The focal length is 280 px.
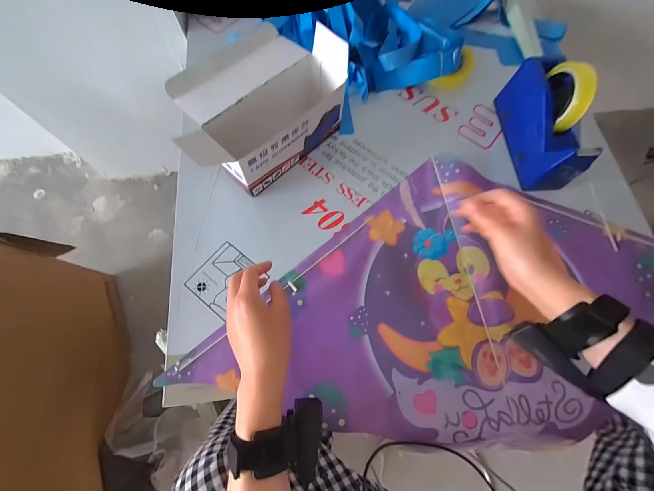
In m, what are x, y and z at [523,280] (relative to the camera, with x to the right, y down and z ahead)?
(0.223, 0.039, 0.312)

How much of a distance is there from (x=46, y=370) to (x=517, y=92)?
101.2 centimetres

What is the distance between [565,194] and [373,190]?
355 mm

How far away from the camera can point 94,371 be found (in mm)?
624

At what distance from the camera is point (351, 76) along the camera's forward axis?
53.3 centimetres

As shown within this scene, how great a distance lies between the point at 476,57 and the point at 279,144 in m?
0.560

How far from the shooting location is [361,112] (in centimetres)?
54.9

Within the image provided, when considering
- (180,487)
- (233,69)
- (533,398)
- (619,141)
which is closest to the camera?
(180,487)

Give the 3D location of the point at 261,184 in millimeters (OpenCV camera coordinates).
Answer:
(-107, -100, 451)

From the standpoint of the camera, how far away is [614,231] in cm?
46.7

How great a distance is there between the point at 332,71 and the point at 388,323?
1.281 ft

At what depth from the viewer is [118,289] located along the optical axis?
856 millimetres

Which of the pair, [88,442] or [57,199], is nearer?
[88,442]

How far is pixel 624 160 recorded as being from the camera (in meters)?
1.236

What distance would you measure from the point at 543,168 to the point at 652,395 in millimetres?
345

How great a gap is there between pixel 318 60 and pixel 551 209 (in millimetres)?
473

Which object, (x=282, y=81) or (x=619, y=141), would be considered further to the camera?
(x=619, y=141)

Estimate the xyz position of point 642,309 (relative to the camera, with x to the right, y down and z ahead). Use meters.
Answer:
(0.495, 0.101, 0.432)

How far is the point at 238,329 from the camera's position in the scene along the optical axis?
29.7 centimetres

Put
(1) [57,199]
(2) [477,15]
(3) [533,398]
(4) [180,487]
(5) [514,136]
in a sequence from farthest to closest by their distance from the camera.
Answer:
1. (1) [57,199]
2. (2) [477,15]
3. (5) [514,136]
4. (3) [533,398]
5. (4) [180,487]

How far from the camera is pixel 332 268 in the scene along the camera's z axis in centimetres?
43.0

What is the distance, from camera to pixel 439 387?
38.0 cm

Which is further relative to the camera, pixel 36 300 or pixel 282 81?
pixel 36 300
